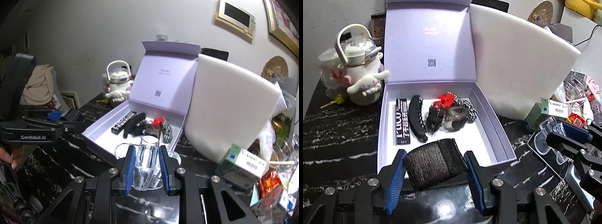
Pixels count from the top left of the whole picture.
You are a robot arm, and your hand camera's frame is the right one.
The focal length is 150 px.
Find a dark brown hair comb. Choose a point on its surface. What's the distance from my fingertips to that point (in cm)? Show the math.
Where the fingertips would meet: at (433, 153), depth ≈ 13.1 cm
Dark brown hair comb: at (432, 164), depth ≈ 8.8 cm
Forward = object depth − fingertip depth = 8.8 − 13.1 = -4.3 cm
Right of the fingertips ≈ -0.1 cm
Down from the fingertips ≈ -0.4 cm
Total distance = √(forward² + right² + down²) = √((-4.3)² + (-0.1)² + (-0.4)²) = 4.3 cm
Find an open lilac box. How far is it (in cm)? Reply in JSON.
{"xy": [493, 125], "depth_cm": 29.3}
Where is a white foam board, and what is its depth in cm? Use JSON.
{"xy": [520, 64], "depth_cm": 27.8}
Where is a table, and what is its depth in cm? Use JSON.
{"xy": [337, 145], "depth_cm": 26.6}
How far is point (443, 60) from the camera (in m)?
0.341
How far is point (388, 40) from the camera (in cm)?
31.3
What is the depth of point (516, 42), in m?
0.253
